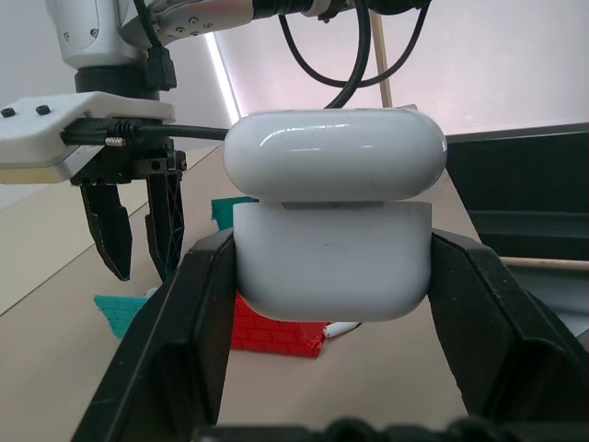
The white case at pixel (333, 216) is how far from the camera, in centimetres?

8.6 centimetres

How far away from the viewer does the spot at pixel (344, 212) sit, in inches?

3.4 inches

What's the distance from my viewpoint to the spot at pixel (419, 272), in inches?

3.3 inches

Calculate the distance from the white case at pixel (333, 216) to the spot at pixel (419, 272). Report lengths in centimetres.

2.4 centimetres

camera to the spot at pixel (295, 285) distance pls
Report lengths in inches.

3.4 inches

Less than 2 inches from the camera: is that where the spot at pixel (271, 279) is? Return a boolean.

False

